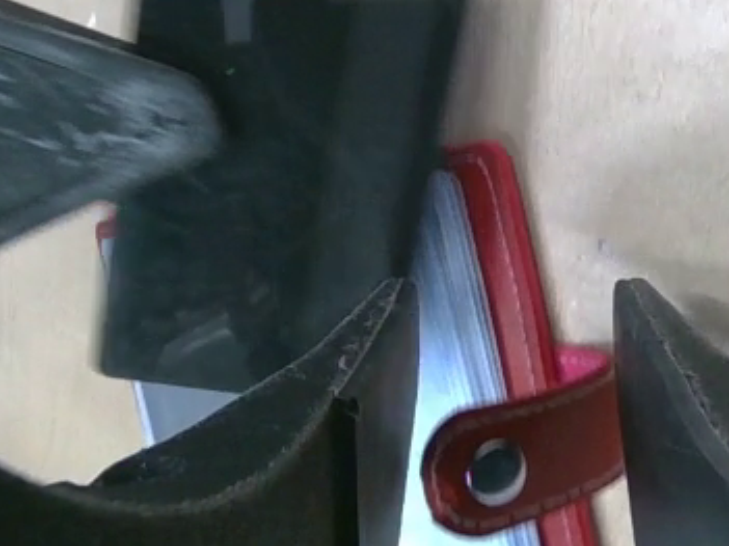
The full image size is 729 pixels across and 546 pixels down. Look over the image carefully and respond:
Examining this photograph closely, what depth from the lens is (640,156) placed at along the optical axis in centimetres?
14.7

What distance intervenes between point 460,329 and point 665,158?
0.177 feet

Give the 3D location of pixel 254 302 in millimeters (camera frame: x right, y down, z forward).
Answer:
(-19, 5, 167)

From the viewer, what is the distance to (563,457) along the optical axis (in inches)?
5.69

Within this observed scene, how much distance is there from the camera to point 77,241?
301 millimetres

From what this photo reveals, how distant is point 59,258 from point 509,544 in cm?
19.3

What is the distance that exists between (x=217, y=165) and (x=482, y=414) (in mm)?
62

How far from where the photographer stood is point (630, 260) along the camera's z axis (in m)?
0.154

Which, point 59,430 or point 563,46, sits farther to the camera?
point 59,430

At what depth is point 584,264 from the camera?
161 millimetres

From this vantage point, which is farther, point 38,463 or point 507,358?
point 38,463

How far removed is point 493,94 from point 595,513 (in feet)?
0.274

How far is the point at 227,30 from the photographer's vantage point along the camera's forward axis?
0.501ft

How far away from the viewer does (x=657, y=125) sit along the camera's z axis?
143 mm

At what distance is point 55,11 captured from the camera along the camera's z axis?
0.275 meters

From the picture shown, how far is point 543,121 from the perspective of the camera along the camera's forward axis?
16.0 centimetres

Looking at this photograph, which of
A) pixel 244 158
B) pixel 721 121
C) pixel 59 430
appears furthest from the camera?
pixel 59 430

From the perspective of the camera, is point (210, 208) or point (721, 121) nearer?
point (721, 121)

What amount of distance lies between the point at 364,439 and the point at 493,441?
0.048 meters

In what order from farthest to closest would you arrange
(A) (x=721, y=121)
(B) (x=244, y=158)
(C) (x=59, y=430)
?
(C) (x=59, y=430) > (B) (x=244, y=158) > (A) (x=721, y=121)

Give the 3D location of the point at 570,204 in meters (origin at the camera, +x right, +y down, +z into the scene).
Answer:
(0.037, -0.012, 0.160)

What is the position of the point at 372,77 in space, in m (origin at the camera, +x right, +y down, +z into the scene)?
(0.002, -0.033, 0.154)

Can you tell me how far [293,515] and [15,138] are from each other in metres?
0.101
